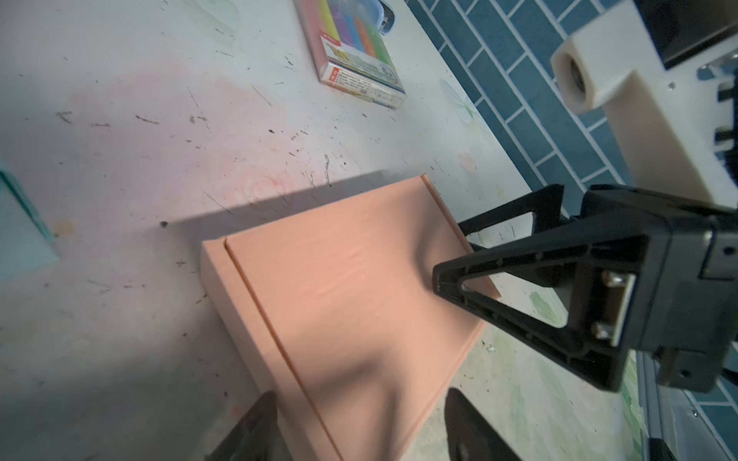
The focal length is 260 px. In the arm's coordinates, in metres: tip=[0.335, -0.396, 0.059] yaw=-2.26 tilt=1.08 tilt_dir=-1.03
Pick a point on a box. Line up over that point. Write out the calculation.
Box: pixel (347, 337)
Where the gripper would land: (350, 402)
Offset right in the image ≈ -0.002 m
Offset up in the image ≈ 0.023 m
Image right, in the arm's axes = (cos(yaw), sin(yaw)) = (cos(-2.26), sin(-2.26)) = (-0.636, -0.772)
Image up, in the arm's axes = (-sin(yaw), cos(yaw)) = (0.772, -0.636)
Move = offset right × image right + offset up × image up = -0.002 × (-0.636, -0.772) + 0.023 × (0.772, -0.636) = (0.019, -0.013) m
New position = tip + move = (0.335, -0.396) + (0.019, -0.013) = (0.354, -0.409) m
Length of the move = √(0.019² + (-0.013)²) = 0.023 m
Lined up already (within 0.02 m)? 0.023 ≥ 0.02, so no
